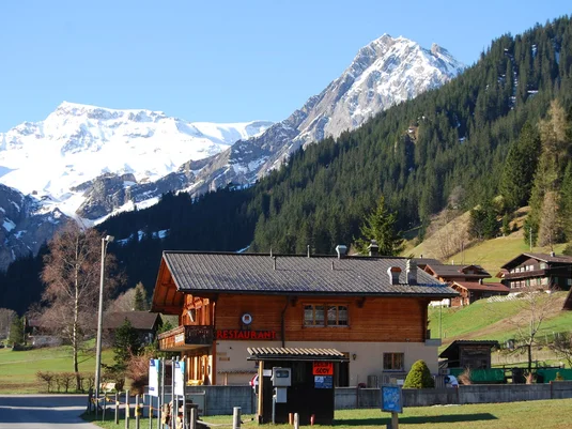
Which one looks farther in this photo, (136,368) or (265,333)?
(136,368)

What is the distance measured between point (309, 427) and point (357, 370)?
18.1m

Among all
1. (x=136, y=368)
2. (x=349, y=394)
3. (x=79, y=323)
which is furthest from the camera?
(x=79, y=323)

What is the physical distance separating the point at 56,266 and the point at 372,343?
105ft

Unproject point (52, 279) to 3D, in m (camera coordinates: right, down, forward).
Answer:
(-18.13, 5.08, 70.93)

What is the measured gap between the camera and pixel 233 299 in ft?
154

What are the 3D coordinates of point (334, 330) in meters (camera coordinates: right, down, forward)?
(2.53, 6.06, 47.88)

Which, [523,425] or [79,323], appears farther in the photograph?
[79,323]

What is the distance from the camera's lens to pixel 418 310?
49379mm

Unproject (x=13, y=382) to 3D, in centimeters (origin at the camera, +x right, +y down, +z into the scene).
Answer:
(-2210, 1361, 7392)

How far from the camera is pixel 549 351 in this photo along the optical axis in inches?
2559

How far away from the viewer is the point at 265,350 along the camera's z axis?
3156 centimetres

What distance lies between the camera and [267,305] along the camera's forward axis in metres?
47.3

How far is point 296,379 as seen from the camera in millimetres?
30750

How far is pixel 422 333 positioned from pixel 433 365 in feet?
5.85

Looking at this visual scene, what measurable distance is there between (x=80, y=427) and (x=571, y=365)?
3235 centimetres

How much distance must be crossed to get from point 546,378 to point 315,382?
66.4 feet

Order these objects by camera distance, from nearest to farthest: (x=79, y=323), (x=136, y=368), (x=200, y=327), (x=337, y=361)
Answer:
(x=337, y=361), (x=200, y=327), (x=136, y=368), (x=79, y=323)

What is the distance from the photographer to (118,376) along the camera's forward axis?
66.3m

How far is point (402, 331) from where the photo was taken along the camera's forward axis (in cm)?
4872

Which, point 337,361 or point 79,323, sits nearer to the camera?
point 337,361

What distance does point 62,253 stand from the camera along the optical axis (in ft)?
233

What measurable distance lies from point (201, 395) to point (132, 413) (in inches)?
145
